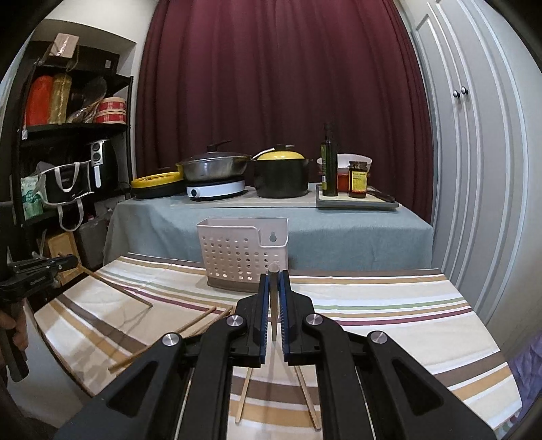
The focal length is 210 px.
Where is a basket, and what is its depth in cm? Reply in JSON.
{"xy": [240, 249], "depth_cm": 40.8}
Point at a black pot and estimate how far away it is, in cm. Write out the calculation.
Pixel: (277, 177)
Edges: (254, 179), (308, 177)
Span in pixels = sqrt((308 - 254)^2 + (179 - 177)^2) = 54 px
Actual span: about 20.7 cm
Distance = focal length * actual span / span in pixels = 210 * 20.7 / 54 = 80.5 cm
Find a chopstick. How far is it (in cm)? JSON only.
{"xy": [300, 375], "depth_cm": 22.8}
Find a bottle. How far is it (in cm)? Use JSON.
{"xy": [328, 147], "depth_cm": 67.2}
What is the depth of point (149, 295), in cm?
40.5
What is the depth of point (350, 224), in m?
0.582
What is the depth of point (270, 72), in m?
0.948
